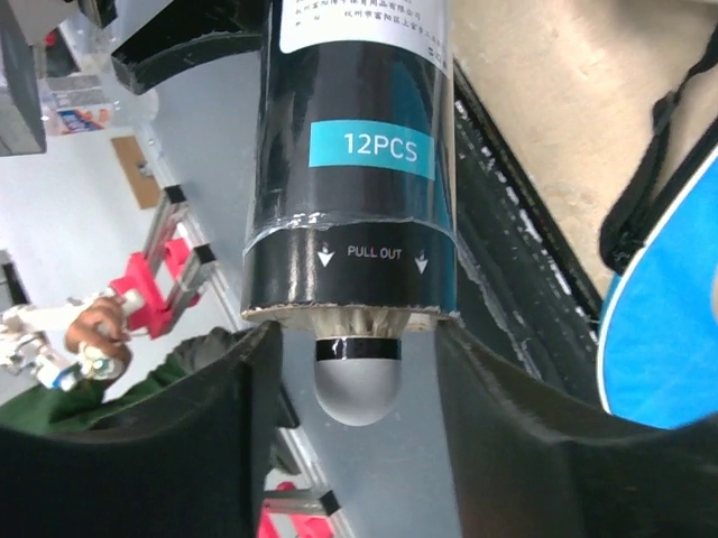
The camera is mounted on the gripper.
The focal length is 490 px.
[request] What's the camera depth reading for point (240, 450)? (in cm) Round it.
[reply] 9
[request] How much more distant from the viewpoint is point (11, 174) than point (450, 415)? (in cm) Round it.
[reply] 222
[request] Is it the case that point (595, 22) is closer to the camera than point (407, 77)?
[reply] No.
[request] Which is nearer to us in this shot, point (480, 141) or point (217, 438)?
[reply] point (217, 438)
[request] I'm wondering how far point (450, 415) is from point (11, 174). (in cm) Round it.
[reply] 283
